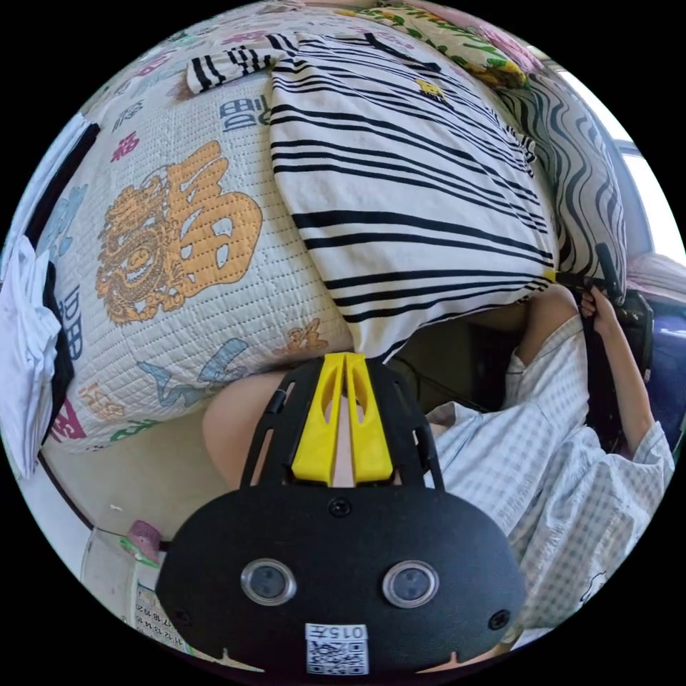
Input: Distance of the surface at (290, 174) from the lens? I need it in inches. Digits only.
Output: 5.5
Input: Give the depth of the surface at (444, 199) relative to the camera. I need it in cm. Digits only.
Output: 20.1
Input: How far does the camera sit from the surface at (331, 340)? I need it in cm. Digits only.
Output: 22.8
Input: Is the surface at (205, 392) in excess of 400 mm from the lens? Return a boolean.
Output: False
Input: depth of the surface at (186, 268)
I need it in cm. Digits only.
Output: 14.2
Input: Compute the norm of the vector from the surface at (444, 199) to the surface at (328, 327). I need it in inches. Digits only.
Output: 9.1
